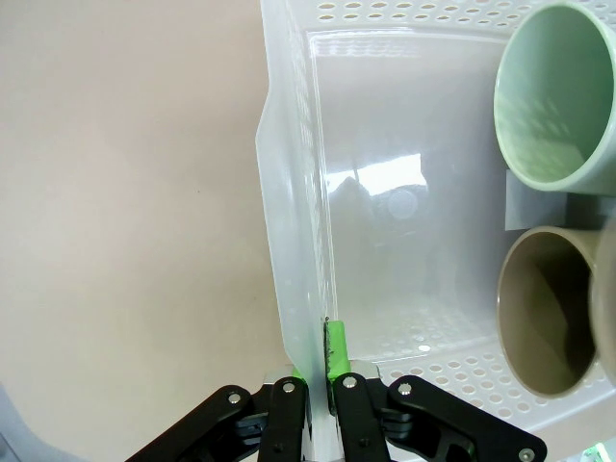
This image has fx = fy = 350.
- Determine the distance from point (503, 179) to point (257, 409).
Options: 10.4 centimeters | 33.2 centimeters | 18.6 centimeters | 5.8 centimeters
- 18.6 centimeters
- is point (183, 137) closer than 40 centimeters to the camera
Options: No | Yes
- Yes
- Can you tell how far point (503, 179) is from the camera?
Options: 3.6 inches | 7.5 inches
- 7.5 inches
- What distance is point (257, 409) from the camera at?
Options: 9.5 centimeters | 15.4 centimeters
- 9.5 centimeters
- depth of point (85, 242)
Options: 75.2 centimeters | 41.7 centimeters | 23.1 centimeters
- 23.1 centimeters
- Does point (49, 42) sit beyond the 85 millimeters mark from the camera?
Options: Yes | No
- Yes
